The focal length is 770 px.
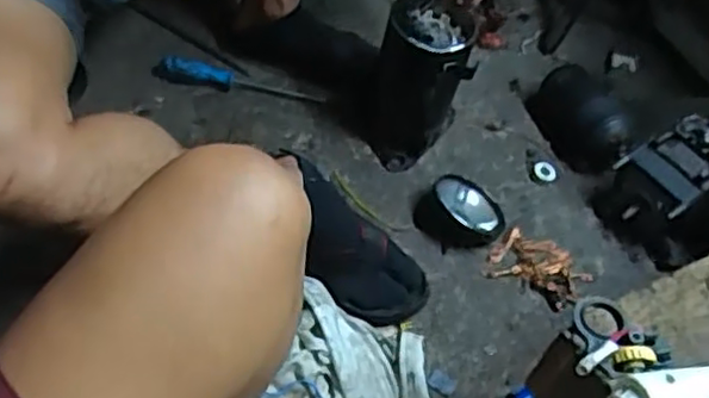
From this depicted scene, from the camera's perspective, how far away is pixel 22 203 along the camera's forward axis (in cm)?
59.5

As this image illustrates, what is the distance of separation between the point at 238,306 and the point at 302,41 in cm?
78.3

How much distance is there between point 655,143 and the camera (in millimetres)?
1063

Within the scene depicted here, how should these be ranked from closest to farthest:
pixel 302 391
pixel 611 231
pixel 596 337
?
pixel 596 337
pixel 302 391
pixel 611 231

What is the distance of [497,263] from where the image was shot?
3.410ft

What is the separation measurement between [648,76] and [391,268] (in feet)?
2.243

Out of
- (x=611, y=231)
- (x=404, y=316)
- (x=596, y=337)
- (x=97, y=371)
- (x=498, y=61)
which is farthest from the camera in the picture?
(x=498, y=61)

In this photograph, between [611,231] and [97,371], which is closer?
[97,371]

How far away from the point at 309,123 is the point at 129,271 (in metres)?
0.732

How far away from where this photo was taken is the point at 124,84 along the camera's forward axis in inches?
44.70

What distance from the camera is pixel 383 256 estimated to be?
902 mm

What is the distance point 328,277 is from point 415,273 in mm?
109

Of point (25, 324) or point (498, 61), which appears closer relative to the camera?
point (25, 324)

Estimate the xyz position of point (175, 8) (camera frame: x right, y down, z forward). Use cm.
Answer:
(-29.2, -30.9, 121.5)

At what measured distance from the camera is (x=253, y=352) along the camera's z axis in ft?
1.520

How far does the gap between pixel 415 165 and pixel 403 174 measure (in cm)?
2.5

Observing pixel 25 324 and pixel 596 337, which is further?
pixel 596 337

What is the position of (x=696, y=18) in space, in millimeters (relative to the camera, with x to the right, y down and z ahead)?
(552, -295, 1293)

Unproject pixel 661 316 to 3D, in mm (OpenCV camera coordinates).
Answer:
(237, 91, 626)

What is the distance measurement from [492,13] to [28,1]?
79.1cm

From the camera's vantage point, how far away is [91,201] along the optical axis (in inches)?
25.57

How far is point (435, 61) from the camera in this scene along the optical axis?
97.1 cm

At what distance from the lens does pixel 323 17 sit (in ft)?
4.197
